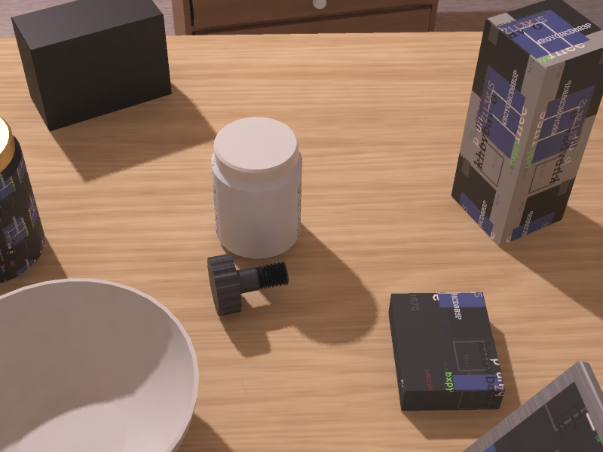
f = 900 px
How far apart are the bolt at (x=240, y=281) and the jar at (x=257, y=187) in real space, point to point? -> My estimate is 3.0 inches.
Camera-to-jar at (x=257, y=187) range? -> 27.9 inches.
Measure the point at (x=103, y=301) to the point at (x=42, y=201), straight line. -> Approximately 7.5 inches.
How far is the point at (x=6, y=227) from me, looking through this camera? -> Maybe 27.9 inches.
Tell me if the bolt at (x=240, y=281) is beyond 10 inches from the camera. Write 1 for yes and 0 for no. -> 1
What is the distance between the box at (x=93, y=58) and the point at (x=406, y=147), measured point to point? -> Around 12.4 inches.
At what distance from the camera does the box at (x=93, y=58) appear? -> Estimated at 33.6 inches.
